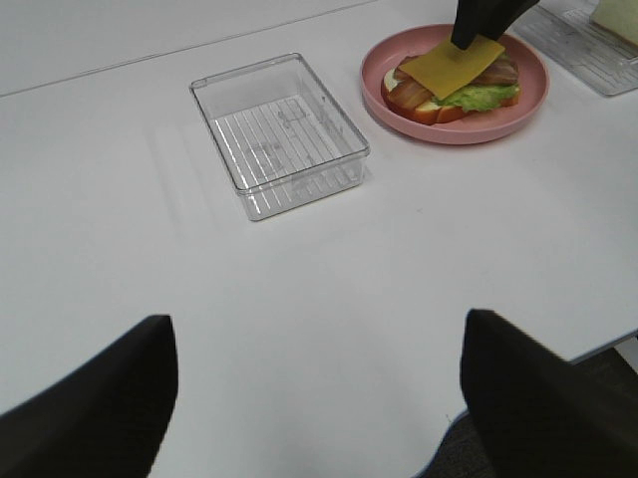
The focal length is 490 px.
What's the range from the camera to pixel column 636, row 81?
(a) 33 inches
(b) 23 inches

b

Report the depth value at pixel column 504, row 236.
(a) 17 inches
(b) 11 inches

a

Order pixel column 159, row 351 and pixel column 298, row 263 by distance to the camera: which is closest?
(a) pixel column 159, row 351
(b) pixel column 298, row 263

a

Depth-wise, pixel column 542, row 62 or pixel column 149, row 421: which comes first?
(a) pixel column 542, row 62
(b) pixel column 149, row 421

b

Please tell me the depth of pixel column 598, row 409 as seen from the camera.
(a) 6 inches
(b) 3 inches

b

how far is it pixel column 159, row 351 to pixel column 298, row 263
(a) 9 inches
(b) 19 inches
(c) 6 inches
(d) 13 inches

d

